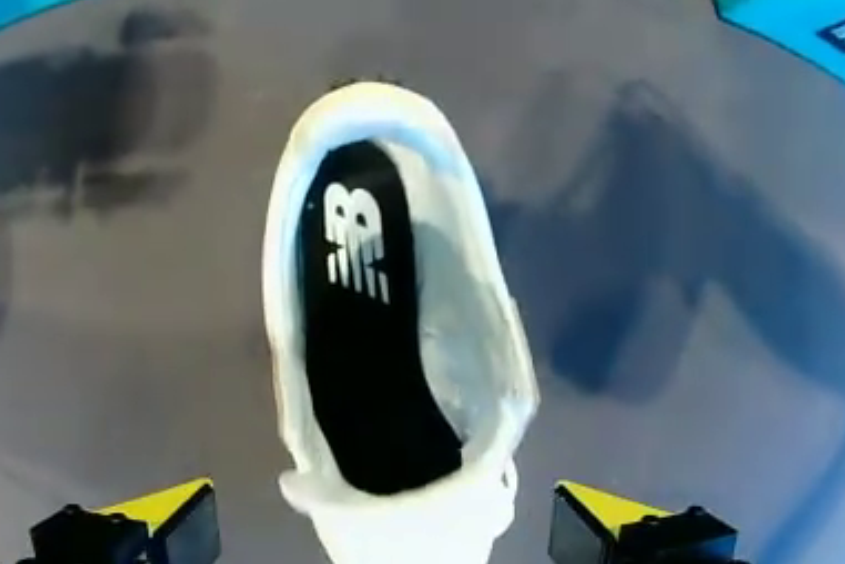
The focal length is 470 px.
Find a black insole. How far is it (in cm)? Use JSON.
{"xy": [391, 438], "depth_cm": 23.2}
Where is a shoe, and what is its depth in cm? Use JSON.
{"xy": [402, 363], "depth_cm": 22.7}
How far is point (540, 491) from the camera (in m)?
0.281
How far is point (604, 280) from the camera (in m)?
0.260
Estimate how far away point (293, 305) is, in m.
0.175
